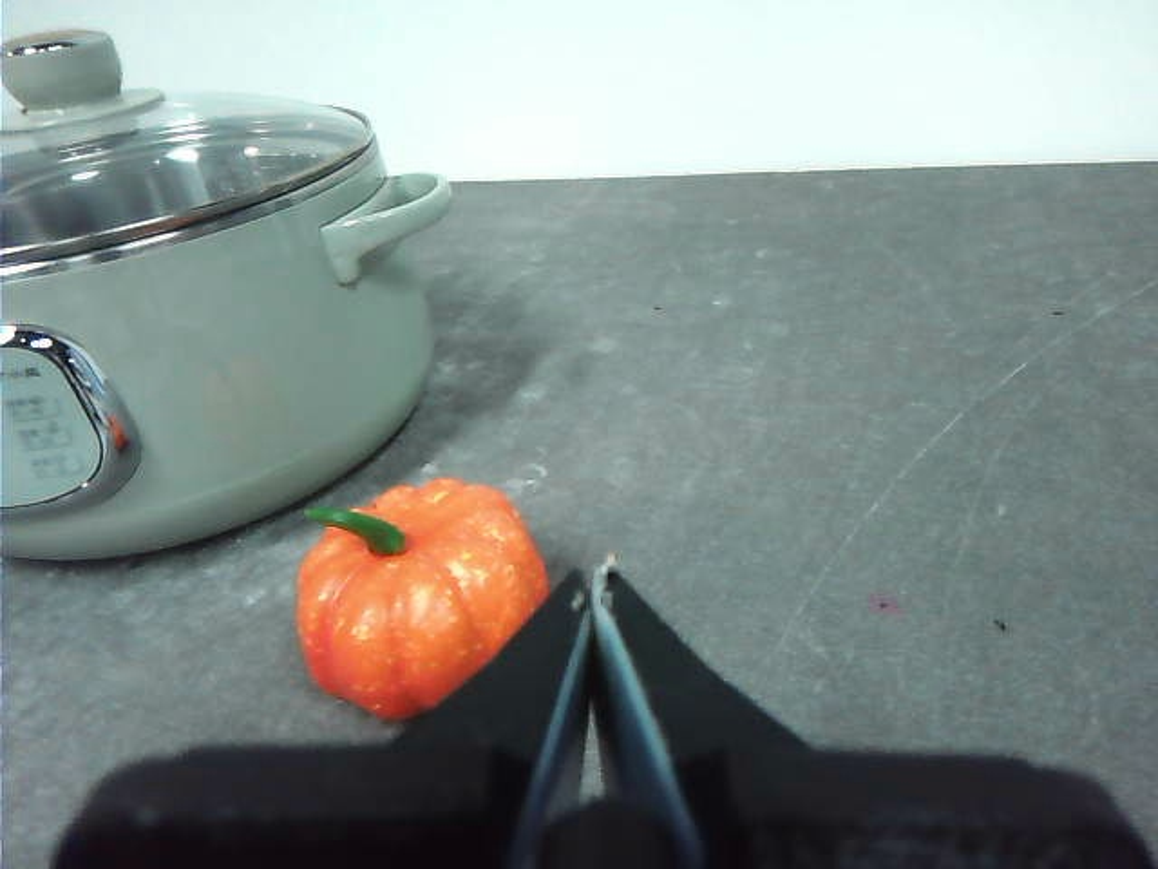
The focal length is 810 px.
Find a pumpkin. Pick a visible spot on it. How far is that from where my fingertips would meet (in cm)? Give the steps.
Where the fingertips would meet: pixel (592, 589), depth ≈ 13.4 cm
Pumpkin: pixel (420, 591), depth ≈ 24.6 cm
Forward = object depth - fingertip depth = 24.6 - 13.4 = 11.2 cm
Right of the fingertips ≈ -5.2 cm
Down from the fingertips ≈ 2.2 cm
Distance = √(forward² + right² + down²) = √(11.2² + (-5.2)² + 2.2²) = 12.5 cm
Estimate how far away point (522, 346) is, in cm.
49.5
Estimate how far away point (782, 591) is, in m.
0.300
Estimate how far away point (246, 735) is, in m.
0.271
